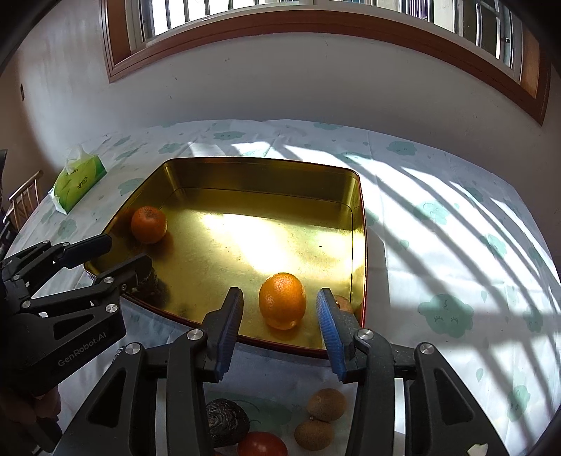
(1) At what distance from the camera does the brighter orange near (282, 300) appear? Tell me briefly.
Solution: 13.7 cm or so.
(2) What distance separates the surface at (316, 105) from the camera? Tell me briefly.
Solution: Roughly 48.1 cm from the viewpoint.
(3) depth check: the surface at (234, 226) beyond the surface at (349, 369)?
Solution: Yes.
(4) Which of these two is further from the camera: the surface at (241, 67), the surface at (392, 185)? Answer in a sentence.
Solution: The surface at (241, 67) sits farther back.
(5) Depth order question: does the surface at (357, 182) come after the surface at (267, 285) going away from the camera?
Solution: Yes.
